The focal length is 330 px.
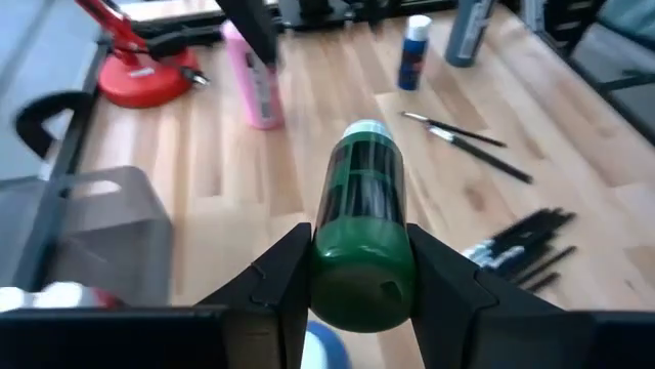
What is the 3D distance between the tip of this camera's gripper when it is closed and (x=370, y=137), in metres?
0.05

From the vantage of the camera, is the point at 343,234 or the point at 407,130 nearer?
the point at 343,234

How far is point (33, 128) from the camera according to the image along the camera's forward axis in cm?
43.5

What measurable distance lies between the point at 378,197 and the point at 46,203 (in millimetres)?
431

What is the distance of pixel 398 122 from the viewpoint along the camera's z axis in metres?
0.46

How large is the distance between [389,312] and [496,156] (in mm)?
390

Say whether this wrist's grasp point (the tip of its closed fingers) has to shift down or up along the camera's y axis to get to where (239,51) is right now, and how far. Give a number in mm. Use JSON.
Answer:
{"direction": "up", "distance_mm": 168}

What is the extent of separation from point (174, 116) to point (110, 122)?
9.3 centimetres

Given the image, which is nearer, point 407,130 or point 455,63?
point 407,130

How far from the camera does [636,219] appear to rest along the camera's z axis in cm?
36.2

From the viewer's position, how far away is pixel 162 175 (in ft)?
1.37

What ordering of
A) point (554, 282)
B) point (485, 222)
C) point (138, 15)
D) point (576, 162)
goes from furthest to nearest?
point (138, 15), point (576, 162), point (485, 222), point (554, 282)

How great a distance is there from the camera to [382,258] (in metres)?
0.09

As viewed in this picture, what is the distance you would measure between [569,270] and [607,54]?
1901mm

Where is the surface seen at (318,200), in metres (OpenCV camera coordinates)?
(-0.013, 0.015, 0.389)

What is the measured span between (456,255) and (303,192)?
0.32 m

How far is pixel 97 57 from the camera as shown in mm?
539

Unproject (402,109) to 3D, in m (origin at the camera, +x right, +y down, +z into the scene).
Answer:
(0.105, -0.113, 0.477)

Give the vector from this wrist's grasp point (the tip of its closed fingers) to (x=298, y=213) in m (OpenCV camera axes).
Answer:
(-0.046, 0.010, 0.270)

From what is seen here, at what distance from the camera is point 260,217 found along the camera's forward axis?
377 mm

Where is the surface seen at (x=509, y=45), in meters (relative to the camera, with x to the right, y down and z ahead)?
(0.308, -0.244, 0.564)

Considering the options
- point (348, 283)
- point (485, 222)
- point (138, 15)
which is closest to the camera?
point (348, 283)

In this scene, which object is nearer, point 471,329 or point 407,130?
point 471,329

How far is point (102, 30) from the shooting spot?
58.2 centimetres

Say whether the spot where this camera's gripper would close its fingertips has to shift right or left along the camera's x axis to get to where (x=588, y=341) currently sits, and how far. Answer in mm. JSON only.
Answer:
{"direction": "right", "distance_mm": 20}

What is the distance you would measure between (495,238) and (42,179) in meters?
0.52

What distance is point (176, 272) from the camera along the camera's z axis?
34.1cm
